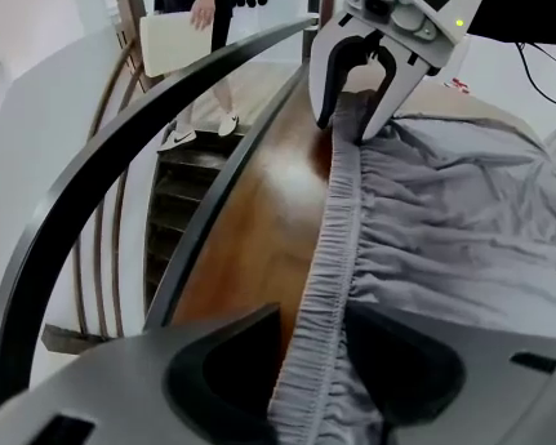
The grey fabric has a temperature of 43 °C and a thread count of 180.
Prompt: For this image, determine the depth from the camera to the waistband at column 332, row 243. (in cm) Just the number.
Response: 12.3

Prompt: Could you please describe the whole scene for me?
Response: A white and black robotic gripper is holding the gathered edge of a grey piece of fabric lying over a brown surface. Dark curved bars run along the left side, and a person in light-coloured shoes stands in the background near some dark steps. Parts of another grey and black device fill the bottom of the view.

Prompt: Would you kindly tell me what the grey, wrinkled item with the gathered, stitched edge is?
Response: It is a piece of grey fabric with an elasticated edge, possibly a garment or a fitted sheet.

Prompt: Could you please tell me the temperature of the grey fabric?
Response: 43 °C

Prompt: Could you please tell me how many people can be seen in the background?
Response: One person

